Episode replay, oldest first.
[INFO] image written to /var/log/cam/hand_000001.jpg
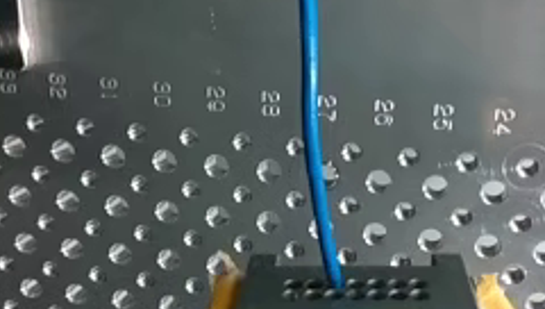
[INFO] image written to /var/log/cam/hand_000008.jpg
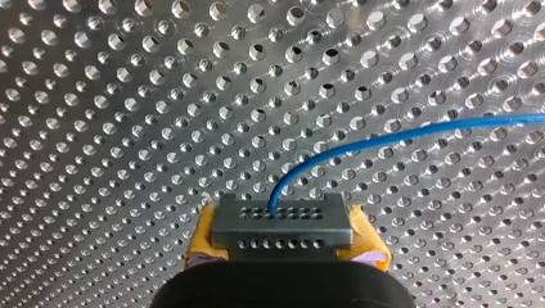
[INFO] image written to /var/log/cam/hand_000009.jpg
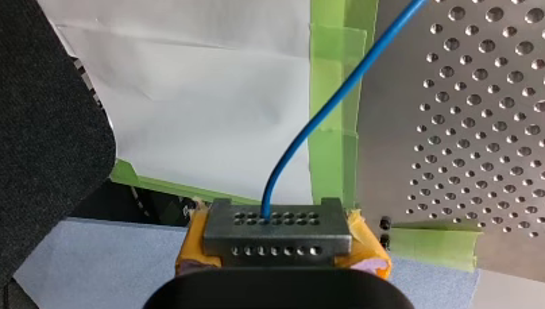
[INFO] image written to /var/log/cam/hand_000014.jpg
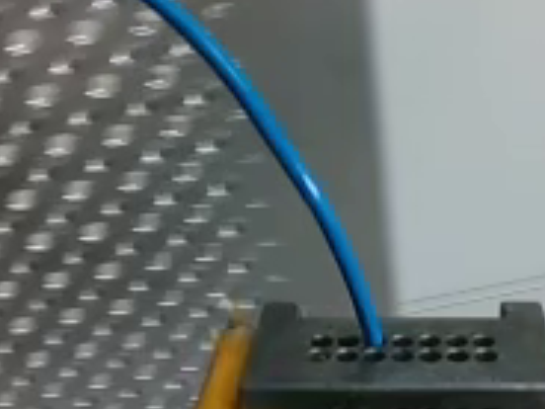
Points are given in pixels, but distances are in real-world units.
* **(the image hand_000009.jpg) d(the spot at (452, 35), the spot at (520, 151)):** 10.7 centimetres
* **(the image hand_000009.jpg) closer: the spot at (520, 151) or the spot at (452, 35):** the spot at (452, 35)
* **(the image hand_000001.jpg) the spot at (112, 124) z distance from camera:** 25.9 centimetres
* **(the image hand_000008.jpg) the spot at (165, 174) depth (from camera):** 27.8 centimetres
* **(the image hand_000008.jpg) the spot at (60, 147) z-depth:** 27.4 centimetres
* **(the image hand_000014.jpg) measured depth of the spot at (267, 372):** 12.4 centimetres
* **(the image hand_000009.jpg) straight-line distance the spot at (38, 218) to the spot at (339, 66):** 36.8 centimetres
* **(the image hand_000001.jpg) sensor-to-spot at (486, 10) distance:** 21.3 centimetres
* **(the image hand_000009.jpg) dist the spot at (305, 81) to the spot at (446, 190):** 15.0 centimetres
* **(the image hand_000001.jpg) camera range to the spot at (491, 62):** 21.7 centimetres
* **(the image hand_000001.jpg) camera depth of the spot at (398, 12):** 22.1 centimetres
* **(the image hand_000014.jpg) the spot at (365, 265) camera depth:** 37.2 centimetres
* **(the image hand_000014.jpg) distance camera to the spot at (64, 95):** 31.8 centimetres
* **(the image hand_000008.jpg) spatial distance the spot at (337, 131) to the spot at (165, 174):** 12.7 centimetres
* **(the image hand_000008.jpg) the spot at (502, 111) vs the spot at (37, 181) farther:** the spot at (37, 181)
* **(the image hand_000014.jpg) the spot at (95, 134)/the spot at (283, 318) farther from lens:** the spot at (95, 134)
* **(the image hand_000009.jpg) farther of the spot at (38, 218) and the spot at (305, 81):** the spot at (38, 218)
